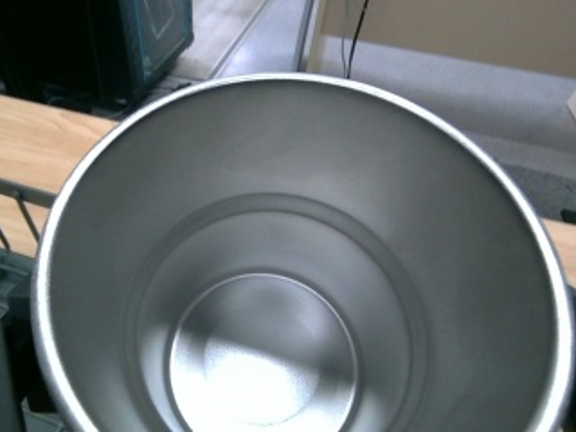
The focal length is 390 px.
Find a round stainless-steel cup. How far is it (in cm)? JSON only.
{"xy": [297, 270], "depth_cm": 12.3}
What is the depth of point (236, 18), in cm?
218.3
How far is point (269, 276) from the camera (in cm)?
13.0
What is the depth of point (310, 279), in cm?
12.3
